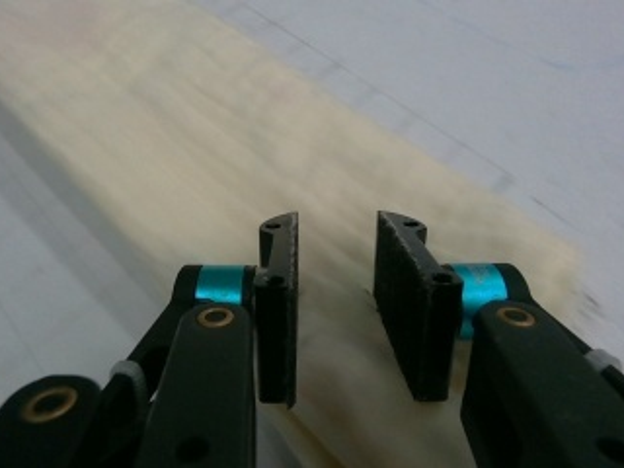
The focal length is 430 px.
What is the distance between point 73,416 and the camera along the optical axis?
52mm

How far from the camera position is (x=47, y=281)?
0.120 metres

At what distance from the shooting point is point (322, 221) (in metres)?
0.131

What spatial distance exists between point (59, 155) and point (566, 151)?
0.579 ft

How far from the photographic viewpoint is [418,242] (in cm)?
8.5

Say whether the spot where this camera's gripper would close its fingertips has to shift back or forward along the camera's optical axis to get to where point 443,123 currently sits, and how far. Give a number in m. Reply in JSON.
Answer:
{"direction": "forward", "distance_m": 0.044}

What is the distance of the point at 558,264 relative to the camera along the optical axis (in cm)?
12.7

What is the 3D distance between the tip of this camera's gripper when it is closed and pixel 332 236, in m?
0.011

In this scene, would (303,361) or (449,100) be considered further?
(449,100)

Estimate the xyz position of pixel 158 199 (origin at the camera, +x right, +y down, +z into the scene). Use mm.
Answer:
(-49, -11, 134)

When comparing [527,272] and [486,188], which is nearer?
[527,272]

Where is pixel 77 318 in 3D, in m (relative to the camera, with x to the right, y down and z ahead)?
(-0.065, 0.024, 0.115)

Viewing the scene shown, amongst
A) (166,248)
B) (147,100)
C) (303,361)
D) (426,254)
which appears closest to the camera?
(426,254)

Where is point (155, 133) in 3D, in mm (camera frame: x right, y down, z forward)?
(-56, -36, 148)

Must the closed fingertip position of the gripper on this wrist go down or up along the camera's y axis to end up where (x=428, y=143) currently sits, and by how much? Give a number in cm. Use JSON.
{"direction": "up", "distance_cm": 3.8}

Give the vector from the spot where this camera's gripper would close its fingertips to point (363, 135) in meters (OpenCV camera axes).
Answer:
(0.014, -0.041, 0.039)

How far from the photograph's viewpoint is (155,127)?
0.150 meters

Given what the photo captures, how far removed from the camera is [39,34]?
17.4 centimetres

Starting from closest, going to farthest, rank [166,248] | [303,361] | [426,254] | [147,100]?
[426,254] → [303,361] → [166,248] → [147,100]

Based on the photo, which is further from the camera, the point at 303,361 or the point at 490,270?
the point at 303,361

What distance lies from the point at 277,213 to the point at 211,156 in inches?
1.41

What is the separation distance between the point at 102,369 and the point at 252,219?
56mm

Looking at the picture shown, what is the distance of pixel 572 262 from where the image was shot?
13.0cm

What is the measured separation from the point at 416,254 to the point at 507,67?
131 millimetres

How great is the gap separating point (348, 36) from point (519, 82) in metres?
0.072

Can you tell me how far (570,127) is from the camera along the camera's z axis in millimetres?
157

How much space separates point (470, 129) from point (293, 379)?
0.117m
